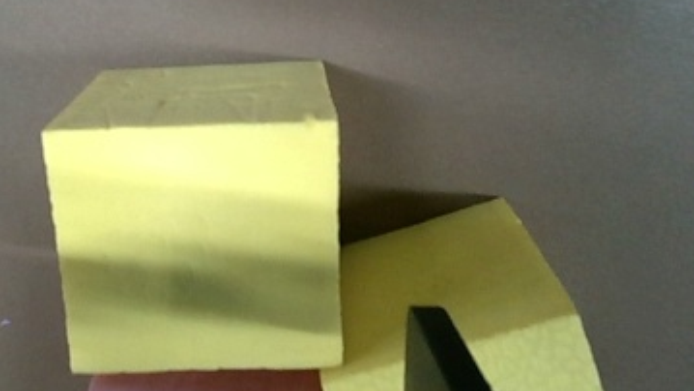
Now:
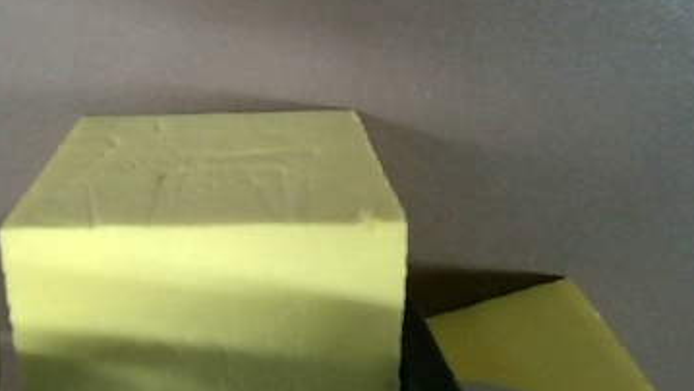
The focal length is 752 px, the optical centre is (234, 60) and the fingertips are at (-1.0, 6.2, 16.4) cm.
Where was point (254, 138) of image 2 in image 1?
[236, 78]
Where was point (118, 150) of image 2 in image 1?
[131, 87]
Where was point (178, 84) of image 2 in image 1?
[180, 42]
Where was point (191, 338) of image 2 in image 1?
[181, 212]
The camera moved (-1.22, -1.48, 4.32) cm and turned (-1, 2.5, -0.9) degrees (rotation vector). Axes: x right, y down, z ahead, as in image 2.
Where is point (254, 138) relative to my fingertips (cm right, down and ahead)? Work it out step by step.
Match in image 1: (236, 78)
Lens distortion: small
With the camera's turn undone = (236, 78) rotated by (1, -2.5, 0.9) degrees = (203, 65)
Disparity in y = 65 − 138 = -73 px
Pixels from centre = 65 − 60 = 5 px
Depth = (focal length × move down − pixels from centre × move ahead) / disparity = (752 × (-1.48) − 5 × 4.32) / (-73) = (-1112.96 − 21.6) / (-73) = -1134.56 / (-73) = 15.5 cm
Right of the camera = (x − centre x) × depth / focal length = (254 − 234) × 15.5 / 752 = 0.4 cm
Down from the camera = (y − centre y) × depth / focal length = (138 − 60) × 15.5 / 752 = 1.6 cm
From the fingertips = (right, down, depth) − fingertips = (0.4, 1.6, 15.5) − (-1.0, 6.2, 16.4) = (1.4, -4.6, -0.9) cm
Between the fingers? no
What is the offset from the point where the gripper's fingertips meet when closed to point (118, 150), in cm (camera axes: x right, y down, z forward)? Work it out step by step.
Match in image 1: (131, 87)
Lens distortion: small
With the camera's turn undone = (131, 87) rotated by (1, -2.5, 0.9) degrees = (97, 72)
Disparity in y = 72 − 150 = -78 px
Pixels from centre = 72 − 60 = 12 px
Depth = (focal length × move down − pixels from centre × move ahead) / disparity = (752 × (-1.48) − 12 × 4.32) / (-78) = (-1112.96 − 51.84) / (-78) = -1164.8 / (-78) = 14.9 cm
Right of the camera = (x − centre x) × depth / focal length = (118 − 234) × 14.9 / 752 = -2.3 cm
Down from the camera = (y − centre y) × depth / focal length = (150 − 60) × 14.9 / 752 = 1.8 cm
From the fingertips = (right, down, depth) − fingertips = (-2.3, 1.8, 14.9) − (-1.0, 6.2, 16.4) = (-1.3, -4.4, -1.5) cm
Between the fingers? no
